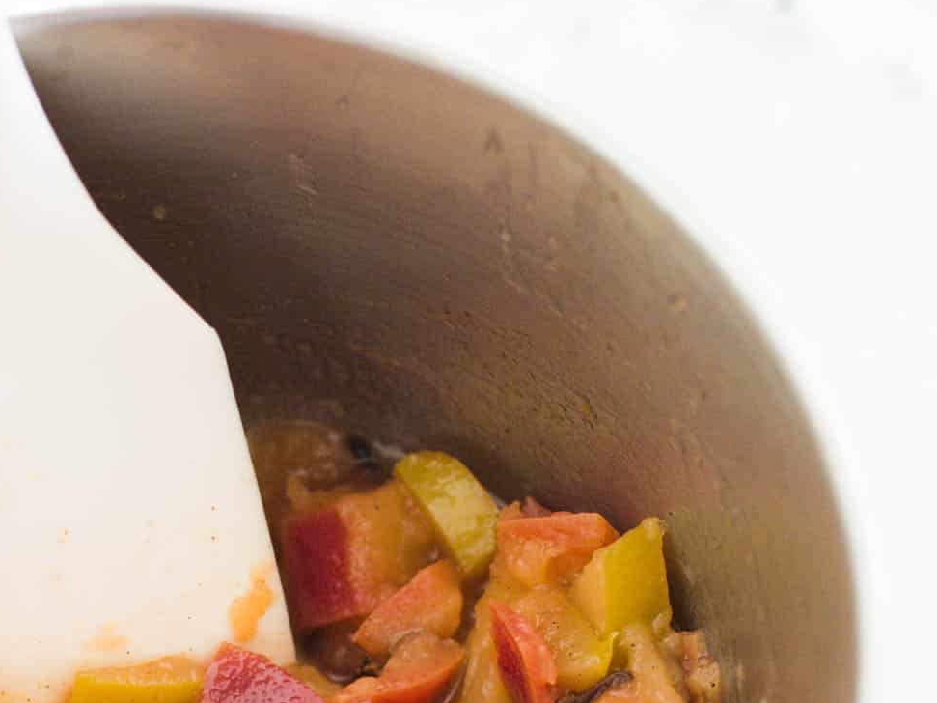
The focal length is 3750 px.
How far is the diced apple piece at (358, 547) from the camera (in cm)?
53.7
